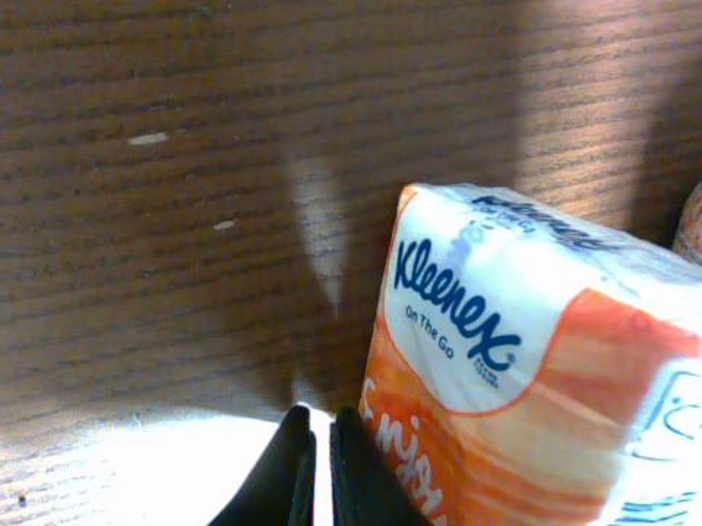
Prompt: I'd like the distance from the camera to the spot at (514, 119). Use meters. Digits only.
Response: 0.088

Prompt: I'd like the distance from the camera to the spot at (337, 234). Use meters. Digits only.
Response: 0.085

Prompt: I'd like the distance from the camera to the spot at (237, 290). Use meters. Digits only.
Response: 0.083

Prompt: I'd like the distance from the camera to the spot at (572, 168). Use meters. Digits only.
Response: 0.096

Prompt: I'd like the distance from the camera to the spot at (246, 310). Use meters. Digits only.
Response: 0.085

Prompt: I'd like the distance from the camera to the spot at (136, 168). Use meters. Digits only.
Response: 0.070

